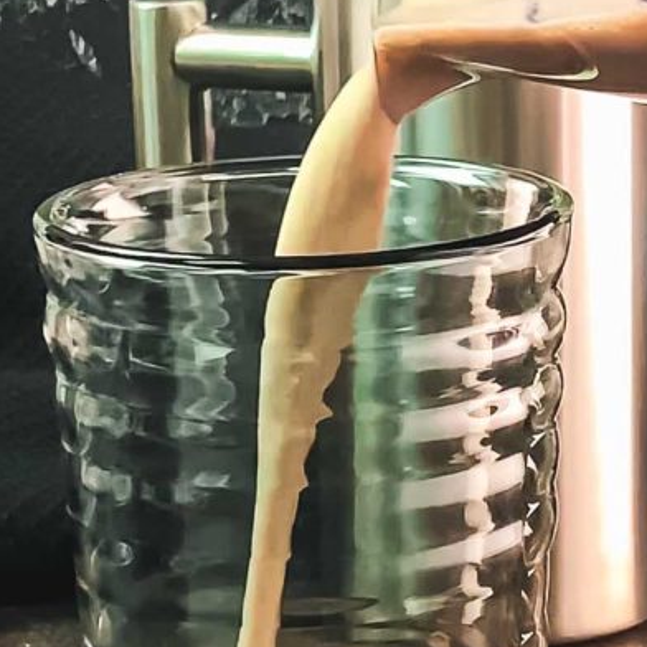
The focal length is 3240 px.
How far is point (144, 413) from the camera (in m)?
0.515
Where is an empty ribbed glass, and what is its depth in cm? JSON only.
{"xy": [368, 614], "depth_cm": 52.2}
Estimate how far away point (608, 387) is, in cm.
68.4
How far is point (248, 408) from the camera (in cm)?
51.2
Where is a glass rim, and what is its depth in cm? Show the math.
Pixel: (297, 259)
Edges: (33, 225), (571, 210)
Size in the image = √((571 - 33)² + (225 - 210)²) = 538 px
Real size ≈ 8.4 cm
Depth = focal length · real size / size in the image = 3240 · 8.4 / 538 = 50.6 cm
